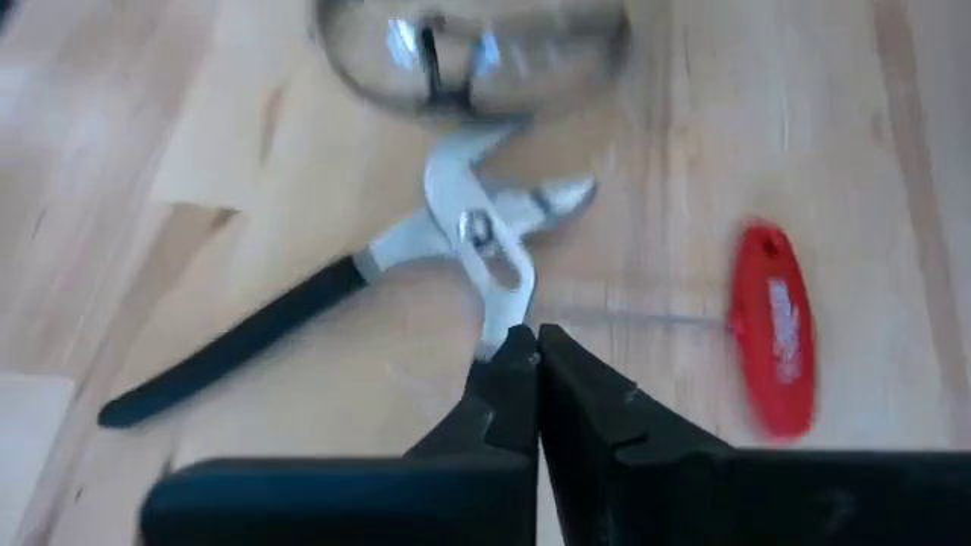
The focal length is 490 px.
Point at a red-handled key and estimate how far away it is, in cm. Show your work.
Location: (769, 316)
Endpoints: (751, 224), (793, 437)
Size in pixels = √((793 - 751)² + (437 - 224)²) = 217 px
Actual size ≈ 7.6 cm
Depth = focal length × actual size / size in pixels = 490 × 7.6 / 217 = 17.2 cm
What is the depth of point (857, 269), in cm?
18.7
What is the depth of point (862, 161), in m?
0.203
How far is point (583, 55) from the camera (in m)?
0.222
